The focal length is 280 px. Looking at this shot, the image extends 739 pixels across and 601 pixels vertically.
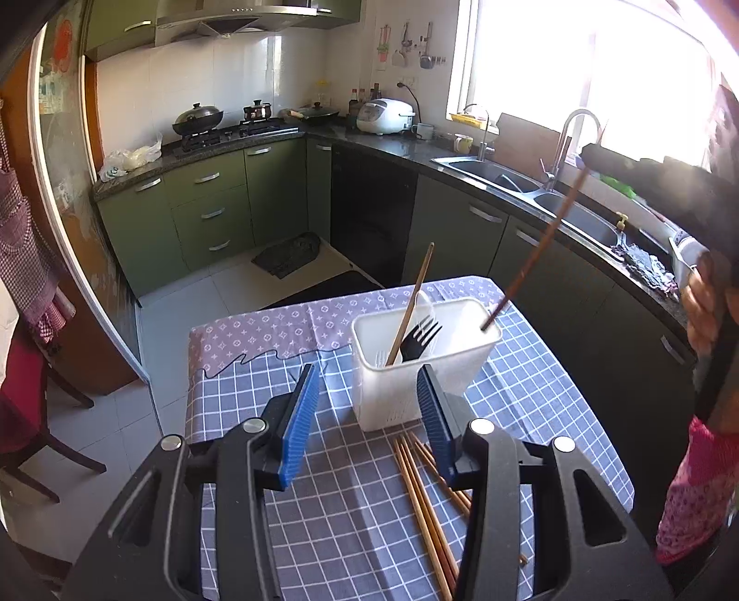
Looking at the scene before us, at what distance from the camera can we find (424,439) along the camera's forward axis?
33.2 cm

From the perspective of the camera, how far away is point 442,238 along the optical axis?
3.526 ft

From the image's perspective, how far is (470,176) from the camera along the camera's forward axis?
91.3 cm

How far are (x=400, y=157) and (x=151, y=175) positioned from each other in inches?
48.53

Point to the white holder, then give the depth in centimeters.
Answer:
[388,397], 26.9 centimeters

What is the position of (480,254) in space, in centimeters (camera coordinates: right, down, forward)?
(40.7, -17.6, 95.9)

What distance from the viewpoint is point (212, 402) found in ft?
1.128

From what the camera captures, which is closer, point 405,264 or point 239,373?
point 239,373

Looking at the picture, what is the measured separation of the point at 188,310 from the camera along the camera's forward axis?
4.663 ft

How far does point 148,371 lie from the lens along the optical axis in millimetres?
1096

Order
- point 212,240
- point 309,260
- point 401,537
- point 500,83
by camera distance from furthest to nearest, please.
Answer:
1. point 309,260
2. point 212,240
3. point 500,83
4. point 401,537

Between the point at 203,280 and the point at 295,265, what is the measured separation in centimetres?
62.5

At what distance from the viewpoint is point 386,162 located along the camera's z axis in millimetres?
1116

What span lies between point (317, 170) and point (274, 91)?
0.861m

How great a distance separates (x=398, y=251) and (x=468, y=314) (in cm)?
105.4

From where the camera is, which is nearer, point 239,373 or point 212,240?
point 239,373

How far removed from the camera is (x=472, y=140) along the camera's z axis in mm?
1223

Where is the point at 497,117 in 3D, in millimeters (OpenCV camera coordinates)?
(706, -1004, 1184)
